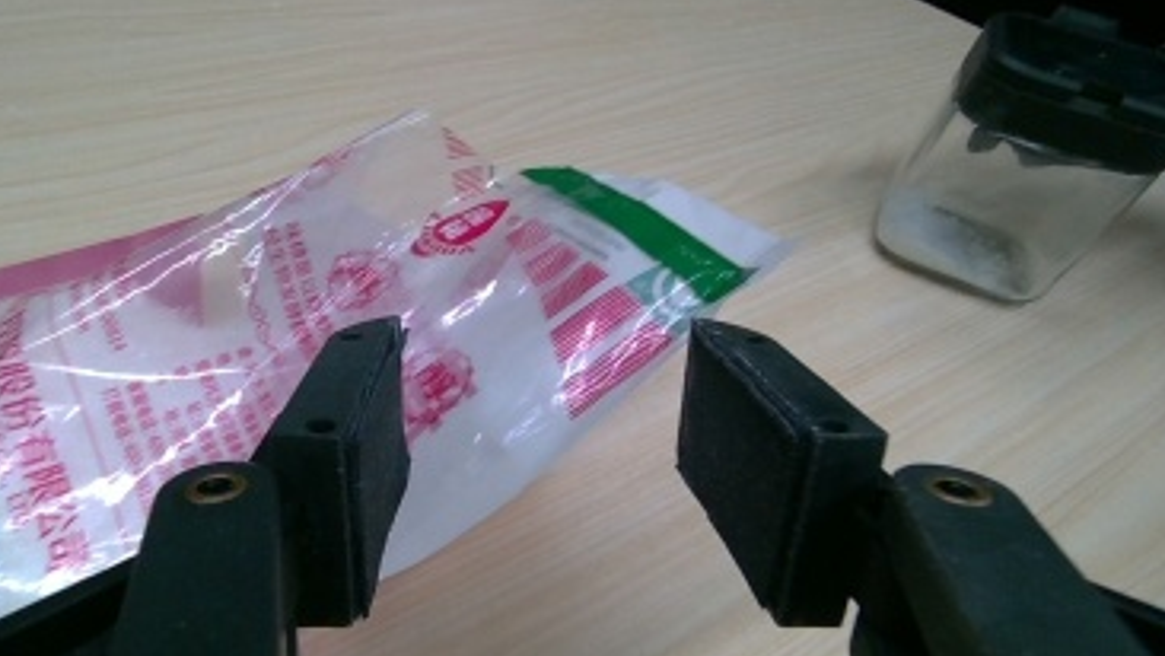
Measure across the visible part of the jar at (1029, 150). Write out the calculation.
Real span ~ 7.4 cm
Endpoints: (946, 100), (1125, 209)
Span in the image = sqrt((1125 - 946)**2 + (209 - 100)**2) = 210 px
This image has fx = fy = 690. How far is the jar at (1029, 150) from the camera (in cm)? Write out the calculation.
Depth = focal length * real span / span in the image = 690 * 7.4 / 210 = 24.3 cm
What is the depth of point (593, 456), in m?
0.214
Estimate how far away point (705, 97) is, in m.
0.395
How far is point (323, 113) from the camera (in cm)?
32.6
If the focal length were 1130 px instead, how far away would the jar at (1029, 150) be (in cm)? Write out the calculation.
Depth = focal length * real span / span in the image = 1130 * 7.4 / 210 = 39.8 cm
